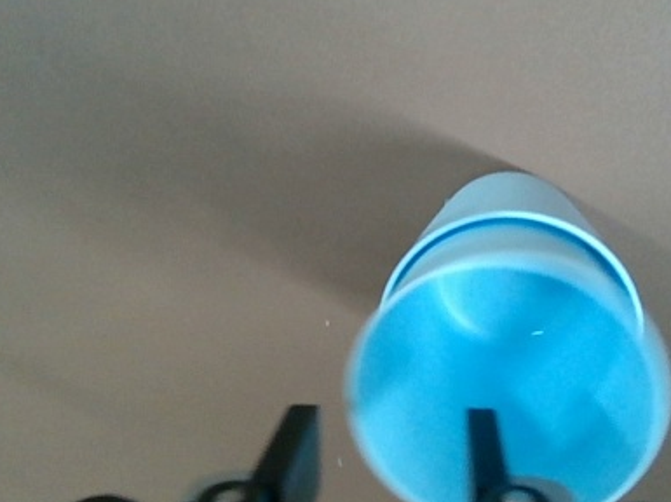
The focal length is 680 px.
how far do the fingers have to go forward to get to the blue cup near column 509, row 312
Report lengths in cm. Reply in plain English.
Along the tool axis, the blue cup near column 509, row 312 sits beyond the tool tip by 11.3 centimeters.

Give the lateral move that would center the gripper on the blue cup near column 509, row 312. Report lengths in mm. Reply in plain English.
In the left-right direction, the blue cup near column 509, row 312 is displaced from the claw by 42 millimeters right.

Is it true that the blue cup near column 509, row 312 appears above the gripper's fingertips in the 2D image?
Yes.

